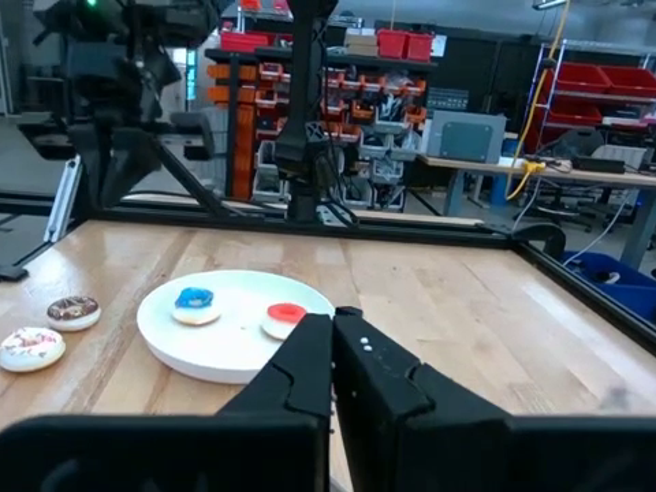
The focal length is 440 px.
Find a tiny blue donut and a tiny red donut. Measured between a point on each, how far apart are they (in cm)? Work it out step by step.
Tiny blue donut: pixel (194, 299), depth ≈ 45.4 cm
Tiny red donut: pixel (279, 315), depth ≈ 44.0 cm
Gap across the image ≈ 8.8 cm
Depth gap = 45.4 - 44.0 = 1.4 cm
Straight-line distance = √(gap across the image² + depth gap²) = √(8.8² + 1.4²) = 8.9 cm
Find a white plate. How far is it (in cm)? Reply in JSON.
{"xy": [219, 353], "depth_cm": 39.4}
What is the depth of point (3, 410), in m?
0.32
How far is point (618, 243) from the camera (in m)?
3.00
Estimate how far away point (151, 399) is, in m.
0.34
